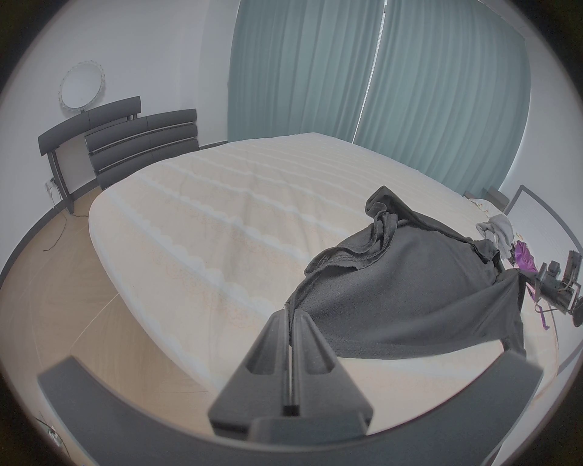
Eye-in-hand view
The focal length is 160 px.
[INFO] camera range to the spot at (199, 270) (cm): 14.7
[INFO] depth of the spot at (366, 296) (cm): 14.0
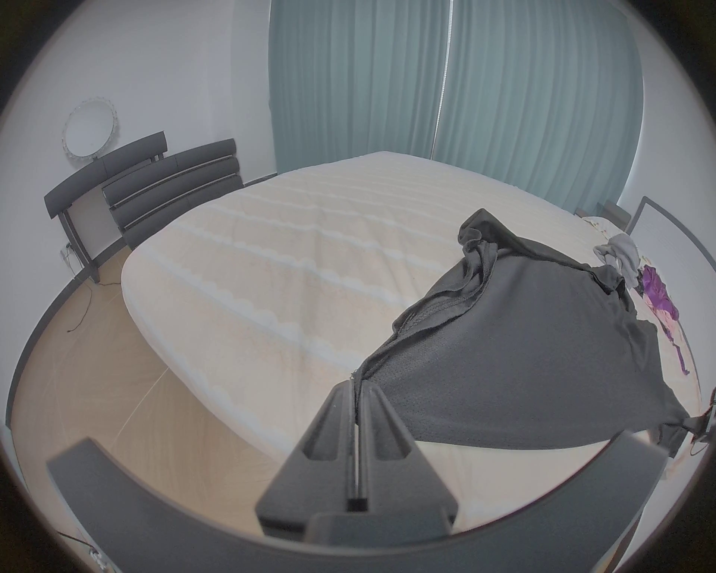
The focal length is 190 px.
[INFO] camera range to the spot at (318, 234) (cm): 26.2
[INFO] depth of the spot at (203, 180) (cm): 122.9
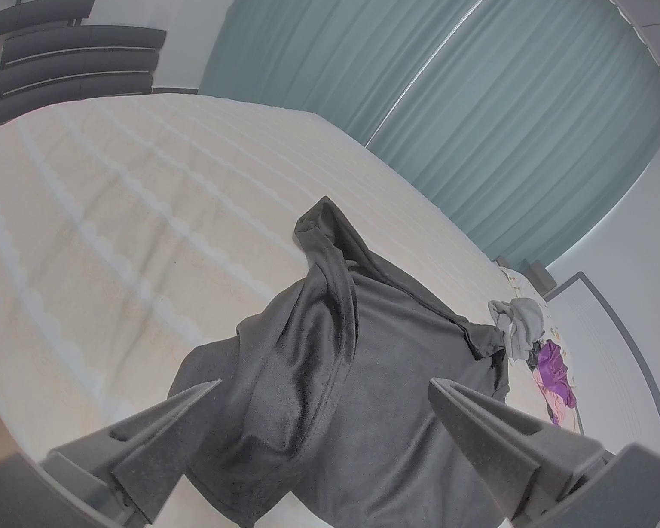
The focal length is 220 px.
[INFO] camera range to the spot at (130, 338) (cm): 11.8
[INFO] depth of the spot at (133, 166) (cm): 21.2
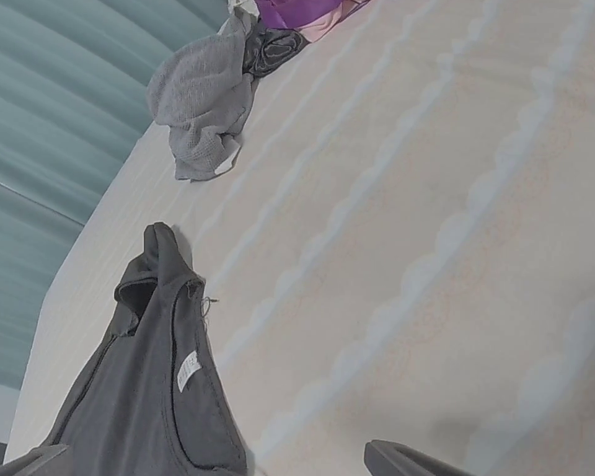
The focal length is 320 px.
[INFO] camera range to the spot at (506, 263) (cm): 13.9
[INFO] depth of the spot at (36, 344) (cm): 84.2
